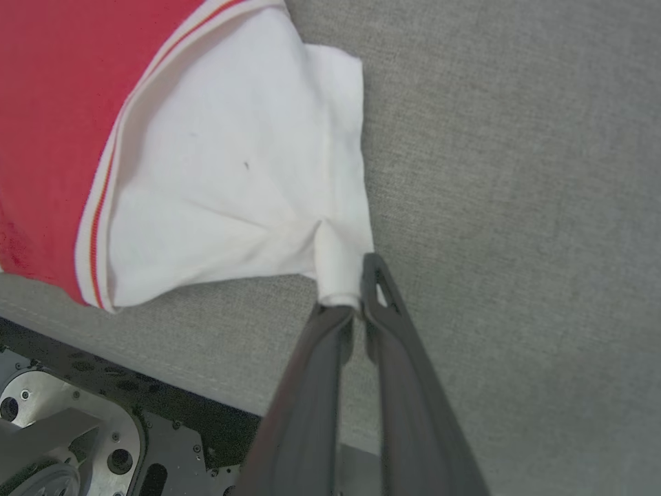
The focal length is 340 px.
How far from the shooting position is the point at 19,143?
15.1cm

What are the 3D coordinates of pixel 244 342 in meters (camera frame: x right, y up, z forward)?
(-0.038, -0.041, 0.150)

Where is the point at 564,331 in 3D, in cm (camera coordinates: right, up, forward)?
(9.9, -3.6, 13.4)

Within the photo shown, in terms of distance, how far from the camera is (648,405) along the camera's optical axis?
13.1 centimetres

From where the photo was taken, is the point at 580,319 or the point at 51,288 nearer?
the point at 580,319

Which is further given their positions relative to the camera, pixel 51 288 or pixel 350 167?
pixel 51 288

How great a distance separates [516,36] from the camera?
137 millimetres

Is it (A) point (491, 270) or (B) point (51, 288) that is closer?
(A) point (491, 270)

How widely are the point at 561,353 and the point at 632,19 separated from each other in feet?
0.501

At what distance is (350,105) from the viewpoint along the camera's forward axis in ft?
0.448

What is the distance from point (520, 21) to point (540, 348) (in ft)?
0.469

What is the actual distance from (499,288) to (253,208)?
0.108 metres

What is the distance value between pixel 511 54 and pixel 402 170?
0.070 m

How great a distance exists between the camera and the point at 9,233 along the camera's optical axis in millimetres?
154

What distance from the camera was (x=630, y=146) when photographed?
0.430 feet

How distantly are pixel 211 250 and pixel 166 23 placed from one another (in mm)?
96

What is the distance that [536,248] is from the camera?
0.134 metres

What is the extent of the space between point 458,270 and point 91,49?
0.183 m

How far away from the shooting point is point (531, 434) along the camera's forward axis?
0.451 ft

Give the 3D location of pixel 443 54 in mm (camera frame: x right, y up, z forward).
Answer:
(49, 84, 139)

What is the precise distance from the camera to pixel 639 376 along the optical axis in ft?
0.432
